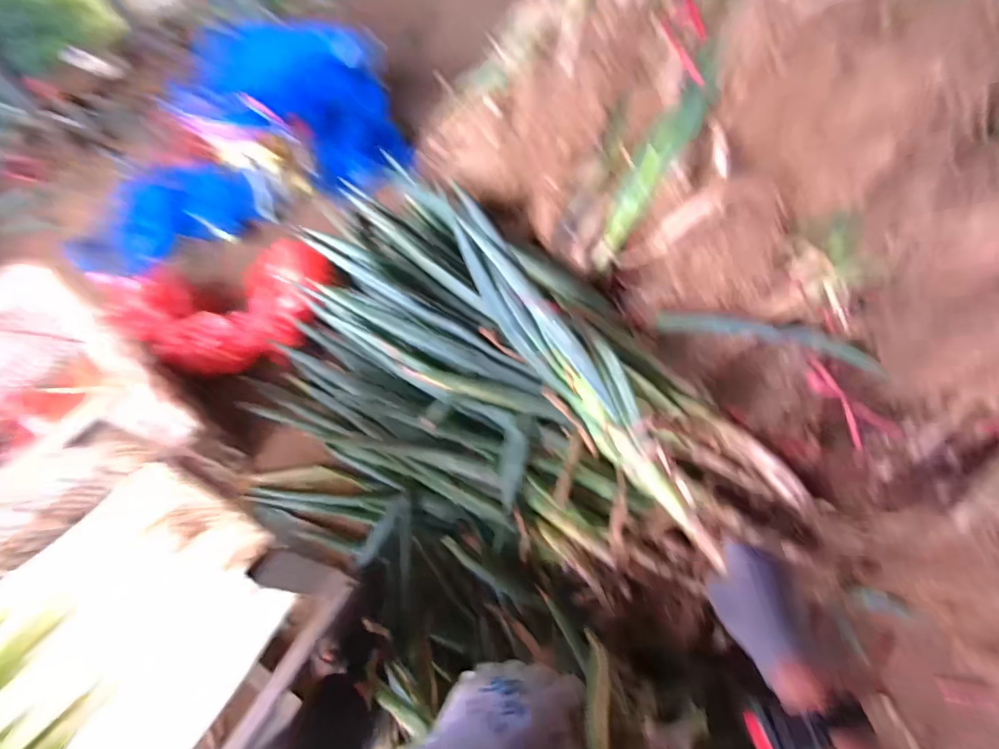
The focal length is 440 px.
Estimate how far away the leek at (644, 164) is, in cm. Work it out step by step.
Edges: (710, 79), (590, 260)
True size ≈ 35.4 cm
Size in the image = sqrt((710 - 590)^2 + (260 - 79)^2) = 217 px
Depth = focal length * true size / size in the image = 440 * 35.4 / 217 = 71.8 cm
